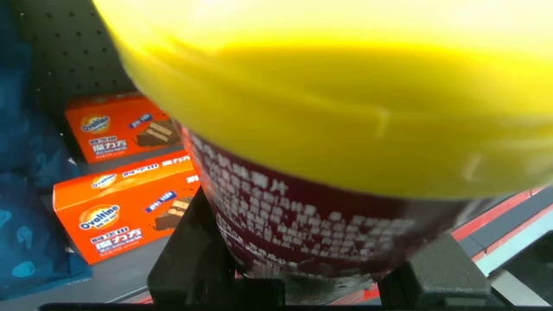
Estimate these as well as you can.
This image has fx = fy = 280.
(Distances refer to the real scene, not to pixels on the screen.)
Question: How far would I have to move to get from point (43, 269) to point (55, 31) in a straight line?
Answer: 29.0 cm

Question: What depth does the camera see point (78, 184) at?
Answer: 28.6 cm

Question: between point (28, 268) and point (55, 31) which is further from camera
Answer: Point (55, 31)

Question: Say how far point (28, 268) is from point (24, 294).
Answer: 4.1 cm

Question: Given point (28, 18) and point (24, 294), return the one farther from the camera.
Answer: Point (28, 18)

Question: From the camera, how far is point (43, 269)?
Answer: 28.9 cm

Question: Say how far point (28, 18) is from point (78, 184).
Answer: 22.6 cm

